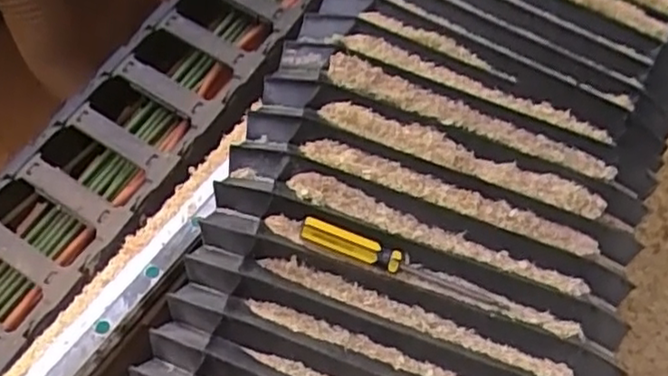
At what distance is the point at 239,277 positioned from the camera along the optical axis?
20.85 inches

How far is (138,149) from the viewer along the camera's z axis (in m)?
0.759

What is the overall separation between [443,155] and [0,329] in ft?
1.565

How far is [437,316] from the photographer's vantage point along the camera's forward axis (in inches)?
21.07

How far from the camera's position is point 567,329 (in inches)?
21.35

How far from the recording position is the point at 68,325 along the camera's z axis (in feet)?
1.935

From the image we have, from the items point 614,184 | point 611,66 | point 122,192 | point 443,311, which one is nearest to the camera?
point 443,311

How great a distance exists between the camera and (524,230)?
577 millimetres

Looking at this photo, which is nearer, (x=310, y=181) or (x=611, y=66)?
(x=310, y=181)

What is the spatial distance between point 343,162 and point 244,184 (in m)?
0.089

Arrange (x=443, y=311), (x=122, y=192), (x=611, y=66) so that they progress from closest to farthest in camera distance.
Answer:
1. (x=443, y=311)
2. (x=611, y=66)
3. (x=122, y=192)

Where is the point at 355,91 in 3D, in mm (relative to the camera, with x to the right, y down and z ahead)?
(20, -91, 627)

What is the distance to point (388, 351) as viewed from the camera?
20.44 inches

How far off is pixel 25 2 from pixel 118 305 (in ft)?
3.073

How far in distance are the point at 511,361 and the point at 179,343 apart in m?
0.264

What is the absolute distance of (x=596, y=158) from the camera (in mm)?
616

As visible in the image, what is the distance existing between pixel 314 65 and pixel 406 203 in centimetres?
18.1

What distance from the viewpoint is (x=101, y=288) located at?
61.0 cm

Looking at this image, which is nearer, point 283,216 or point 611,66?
point 283,216

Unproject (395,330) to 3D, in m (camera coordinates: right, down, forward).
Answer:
(0.049, 0.113, 0.528)

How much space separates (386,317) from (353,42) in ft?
0.977

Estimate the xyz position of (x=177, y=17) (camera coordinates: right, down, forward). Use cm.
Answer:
(-20.6, -22.6, 87.8)

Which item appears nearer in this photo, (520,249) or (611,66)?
(520,249)
